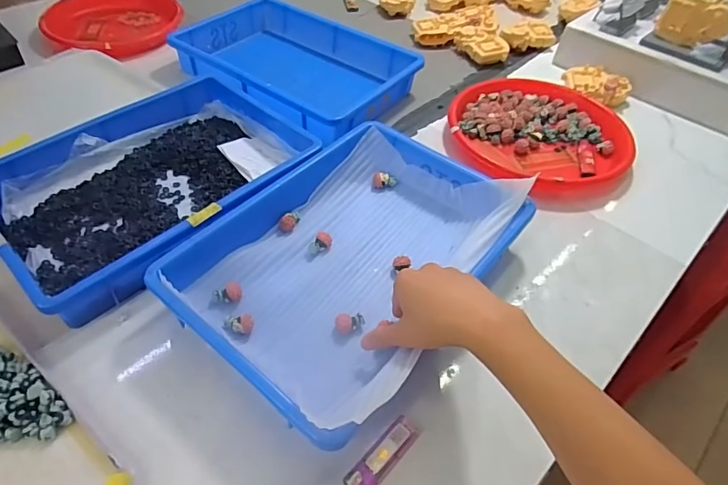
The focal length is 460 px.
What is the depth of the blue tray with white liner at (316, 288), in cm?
50.5
